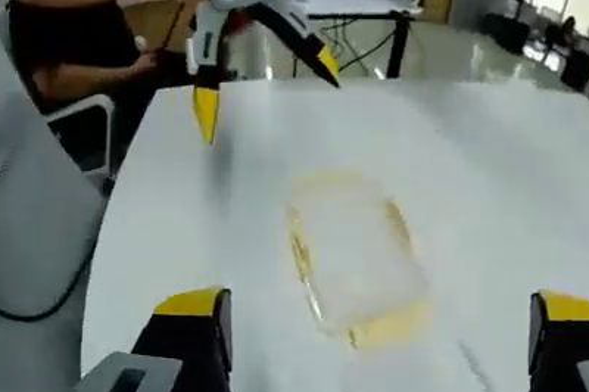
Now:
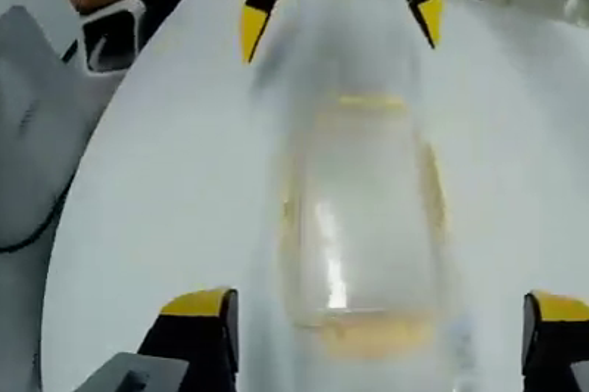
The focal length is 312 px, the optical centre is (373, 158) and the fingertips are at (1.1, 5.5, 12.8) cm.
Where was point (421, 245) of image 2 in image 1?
[400, 263]
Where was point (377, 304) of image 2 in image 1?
[378, 307]
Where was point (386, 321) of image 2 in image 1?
[387, 318]
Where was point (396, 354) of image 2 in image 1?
[401, 342]
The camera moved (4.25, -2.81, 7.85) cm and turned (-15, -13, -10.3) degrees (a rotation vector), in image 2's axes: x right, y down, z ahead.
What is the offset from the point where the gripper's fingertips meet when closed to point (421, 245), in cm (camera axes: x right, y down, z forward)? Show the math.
In image 1: (400, 263)
Lens distortion: small
Corrected for the turn = (400, 263) rotated by (15, 13, 10.3) degrees = (458, 189)
Shift in y = 189 - 245 = -56 px
Pixels from centre = 189 - 158 = 31 px
Depth = (focal length * move down - pixels from centre * move ahead) / shift = (312 * (-2.81) - 31 * 7.85) / (-56) = (-876.72 - 243.35) / (-56) = -1120.07 / (-56) = 20.0 cm
Right of the camera ~ 3.2 cm
Down from the camera ~ 5.8 cm
From the fingertips = (right, down, depth) - fingertips = (3.2, 5.8, 20.0) - (1.1, 5.5, 12.8) = (2.1, 0.3, 7.2) cm
Between the fingers? no
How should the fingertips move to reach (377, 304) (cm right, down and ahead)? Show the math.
In image 1: (378, 307)
Lens distortion: noticeable, but triangulation still works here
Corrected for the turn = (378, 307) rotated by (15, 13, 10.3) degrees = (428, 223)
Shift in y = 223 - 304 = -81 px
Pixels from centre = 223 - 158 = 65 px
Depth = (focal length * move down - pixels from centre * move ahead) / shift = (312 * (-2.81) - 65 * 7.85) / (-81) = (-876.72 - 510.25) / (-81) = -1386.97 / (-81) = 17.1 cm
Right of the camera ~ 0.2 cm
Down from the camera ~ 8.6 cm
From the fingertips = (right, down, depth) - fingertips = (0.2, 8.6, 17.1) - (1.1, 5.5, 12.8) = (-0.9, 3.1, 4.3) cm
Between the fingers? no
